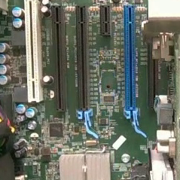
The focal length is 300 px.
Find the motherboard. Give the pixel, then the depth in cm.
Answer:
[103,86], 26.7 cm

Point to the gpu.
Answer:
[162, 154]

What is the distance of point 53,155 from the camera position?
27.7 centimetres

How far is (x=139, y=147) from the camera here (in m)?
0.268

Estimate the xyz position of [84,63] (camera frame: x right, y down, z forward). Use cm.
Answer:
(-0.4, -2.3, 26.0)

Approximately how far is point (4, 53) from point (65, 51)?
0.169 ft

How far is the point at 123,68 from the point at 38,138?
9.8 centimetres

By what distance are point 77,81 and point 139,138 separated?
0.077 m

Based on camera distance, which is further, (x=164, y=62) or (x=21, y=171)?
(x=21, y=171)

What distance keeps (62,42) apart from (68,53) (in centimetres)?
1.0

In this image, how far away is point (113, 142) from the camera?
0.271 meters

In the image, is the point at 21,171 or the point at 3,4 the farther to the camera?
the point at 21,171

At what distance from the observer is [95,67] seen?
0.875ft

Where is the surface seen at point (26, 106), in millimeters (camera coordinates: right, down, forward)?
(-54, 14, 273)

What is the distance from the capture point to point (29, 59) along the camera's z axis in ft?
0.851

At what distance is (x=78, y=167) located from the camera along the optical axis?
26.7 centimetres

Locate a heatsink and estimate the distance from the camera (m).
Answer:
[86, 176], 0.269 m

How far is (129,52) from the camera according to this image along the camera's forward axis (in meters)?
0.254

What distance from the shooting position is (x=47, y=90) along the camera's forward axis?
0.892 ft
